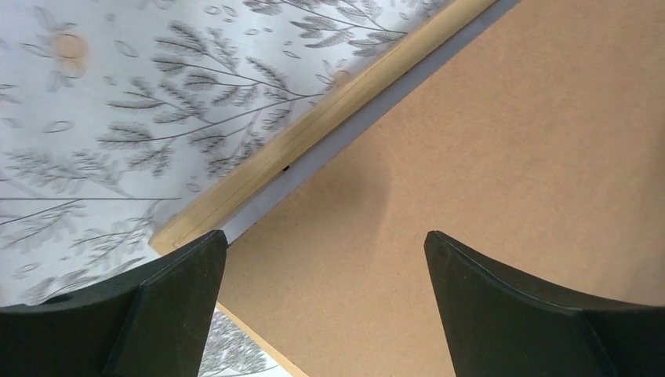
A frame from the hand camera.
Which of the pale strip at 364,118 and the board at 486,157 is closer to the fingertips?
the pale strip
